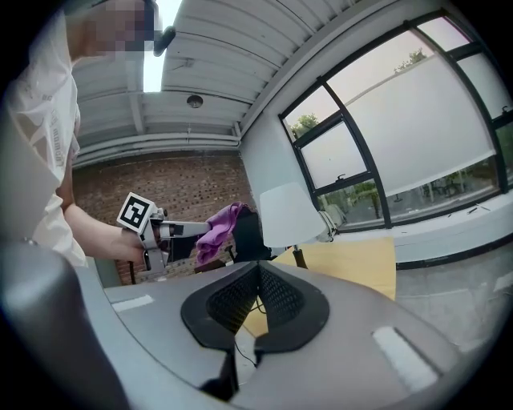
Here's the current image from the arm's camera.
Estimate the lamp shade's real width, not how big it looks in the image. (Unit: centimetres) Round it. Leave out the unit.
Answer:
17
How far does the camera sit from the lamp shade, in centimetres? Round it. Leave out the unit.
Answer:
32
